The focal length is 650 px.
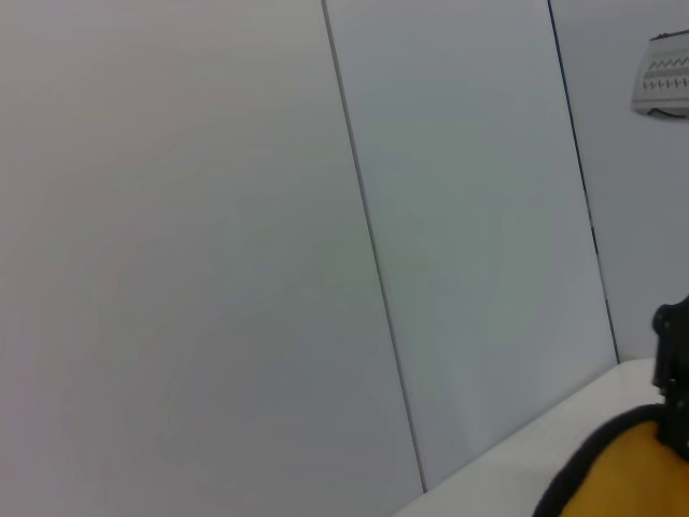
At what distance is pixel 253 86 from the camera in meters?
0.527

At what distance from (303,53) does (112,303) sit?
10.27 inches

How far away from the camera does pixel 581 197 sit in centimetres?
81.1

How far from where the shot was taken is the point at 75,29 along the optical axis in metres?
0.441

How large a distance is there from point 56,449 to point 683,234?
66.9 cm

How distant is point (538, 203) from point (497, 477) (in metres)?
0.313

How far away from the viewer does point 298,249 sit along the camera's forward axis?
0.551m

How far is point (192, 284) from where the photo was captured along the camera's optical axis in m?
0.491

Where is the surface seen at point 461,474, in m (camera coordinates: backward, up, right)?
(-0.645, -0.208, 0.121)

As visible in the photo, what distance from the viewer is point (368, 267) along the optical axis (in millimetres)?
598

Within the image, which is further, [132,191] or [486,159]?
[486,159]

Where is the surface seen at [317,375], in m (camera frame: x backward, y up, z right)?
(-0.559, -0.097, -0.017)

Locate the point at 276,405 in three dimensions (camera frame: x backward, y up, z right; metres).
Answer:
(-0.533, -0.117, -0.050)

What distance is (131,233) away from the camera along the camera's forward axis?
18.26 inches

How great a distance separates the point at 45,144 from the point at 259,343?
213 mm

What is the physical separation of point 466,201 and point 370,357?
0.201 meters

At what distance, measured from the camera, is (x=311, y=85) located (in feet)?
1.847

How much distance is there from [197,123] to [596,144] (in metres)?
0.501

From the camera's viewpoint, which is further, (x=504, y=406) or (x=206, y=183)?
(x=504, y=406)

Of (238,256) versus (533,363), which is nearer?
(238,256)

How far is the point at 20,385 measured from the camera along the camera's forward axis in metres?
0.420
